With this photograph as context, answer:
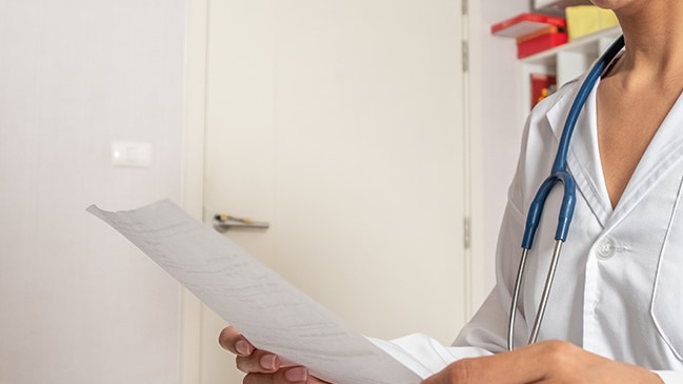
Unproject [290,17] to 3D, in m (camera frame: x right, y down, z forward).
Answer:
(-0.18, -0.64, 3.62)

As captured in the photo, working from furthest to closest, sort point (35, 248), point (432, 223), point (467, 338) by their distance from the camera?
1. point (432, 223)
2. point (35, 248)
3. point (467, 338)

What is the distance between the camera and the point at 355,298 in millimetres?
3623

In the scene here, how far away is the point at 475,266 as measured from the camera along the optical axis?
387cm

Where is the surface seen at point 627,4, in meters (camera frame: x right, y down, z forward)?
(0.29, -0.19, 0.98)

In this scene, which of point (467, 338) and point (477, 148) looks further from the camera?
point (477, 148)

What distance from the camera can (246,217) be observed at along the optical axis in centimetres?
346

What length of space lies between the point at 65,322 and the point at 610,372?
2.85 m

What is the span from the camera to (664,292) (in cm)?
85

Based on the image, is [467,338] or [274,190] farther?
[274,190]

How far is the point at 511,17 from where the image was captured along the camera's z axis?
13.2 ft

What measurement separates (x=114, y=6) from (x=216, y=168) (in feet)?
2.11

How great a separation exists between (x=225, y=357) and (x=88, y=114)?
3.05ft

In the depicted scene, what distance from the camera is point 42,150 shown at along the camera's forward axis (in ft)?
10.5

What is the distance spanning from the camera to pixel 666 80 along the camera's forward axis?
1007 mm

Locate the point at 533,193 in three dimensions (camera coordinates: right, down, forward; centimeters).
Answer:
(23, 0, 117)

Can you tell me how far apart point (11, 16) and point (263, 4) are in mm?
862

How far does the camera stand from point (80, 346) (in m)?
3.22

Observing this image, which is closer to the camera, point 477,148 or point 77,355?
point 77,355

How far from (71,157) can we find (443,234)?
55.7 inches

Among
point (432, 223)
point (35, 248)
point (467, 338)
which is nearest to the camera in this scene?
point (467, 338)

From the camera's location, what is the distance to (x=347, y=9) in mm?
3725

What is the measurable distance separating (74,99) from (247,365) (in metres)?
2.49
